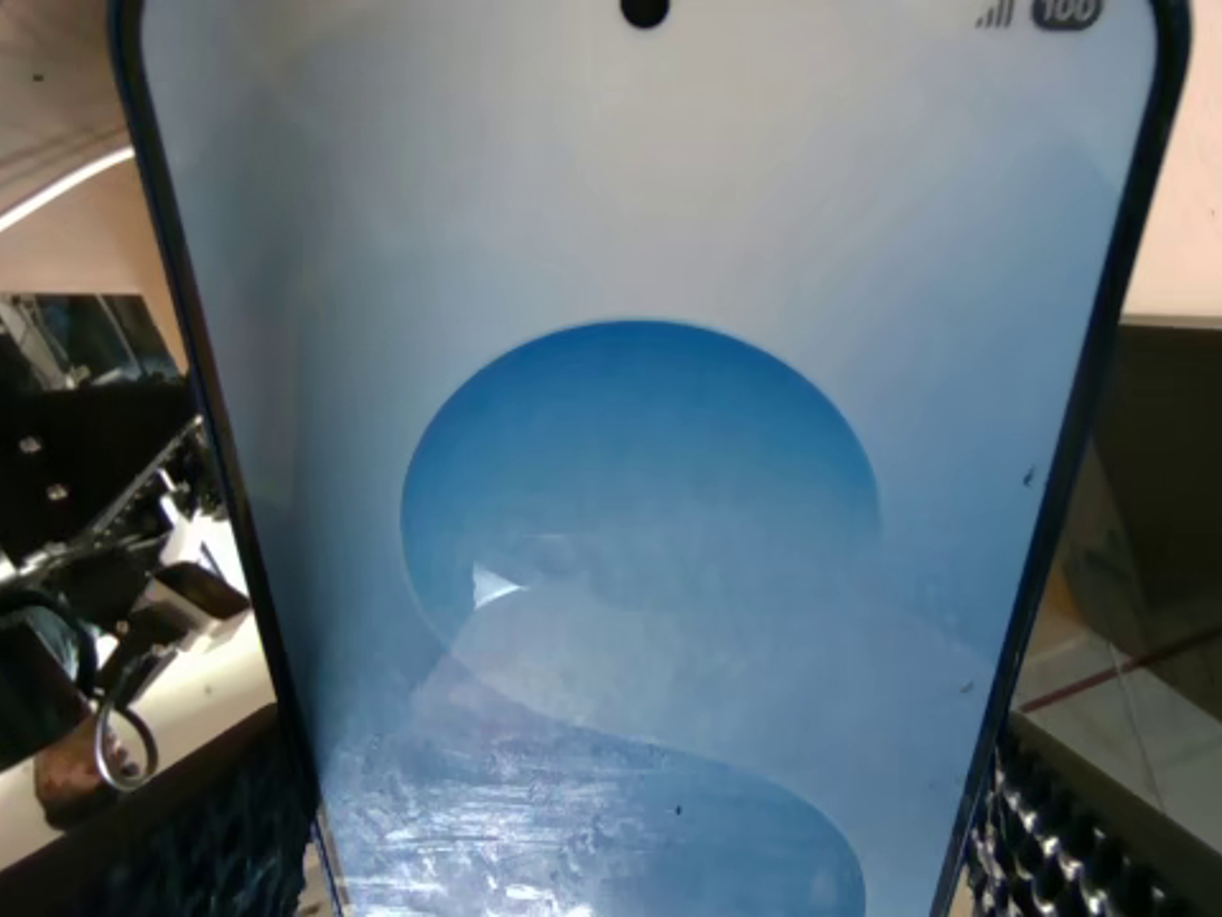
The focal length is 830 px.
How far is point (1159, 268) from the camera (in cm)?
55.9
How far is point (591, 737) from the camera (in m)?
0.094
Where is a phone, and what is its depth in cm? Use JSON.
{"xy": [653, 268], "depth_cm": 7.4}
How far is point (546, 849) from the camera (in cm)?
10.0
